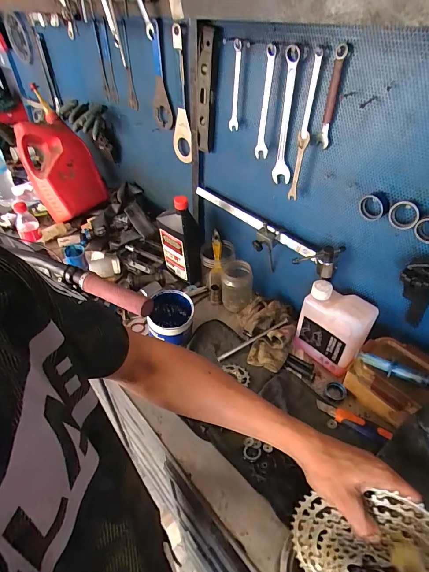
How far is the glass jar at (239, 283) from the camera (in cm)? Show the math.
Opposite edges: (237, 259), (237, 312)
True size across the line of sight: about 13.0 cm
Size in the image = 312 - 259 = 53 px
Focal length: about 320 px
Depth = focal length * true size / size in the image = 320 * 13.0 / 53 = 78.5 cm
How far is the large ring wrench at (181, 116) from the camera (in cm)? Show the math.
Opposite edges: (180, 26), (182, 162)
True size across the line of sight: about 30.7 cm
Size in the image = sqrt((182 - 180)^2 + (162 - 26)^2) = 136 px
Depth = focal length * true size / size in the image = 320 * 30.7 / 136 = 72.2 cm
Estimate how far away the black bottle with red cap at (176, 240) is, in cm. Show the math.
Opposite edges: (175, 196), (194, 285)
True size across the line of sight: about 22.8 cm
Size in the image = sqrt((194 - 175)^2 + (285 - 196)^2) = 91 px
Depth = focal length * true size / size in the image = 320 * 22.8 / 91 = 80.2 cm
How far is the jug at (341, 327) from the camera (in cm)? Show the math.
Opposite edges: (354, 294), (317, 362)
True size across the line of sight: about 15.3 cm
Size in the image = sqrt((354 - 317)^2 + (362 - 294)^2) = 77 px
Depth = focal length * true size / size in the image = 320 * 15.3 / 77 = 63.6 cm
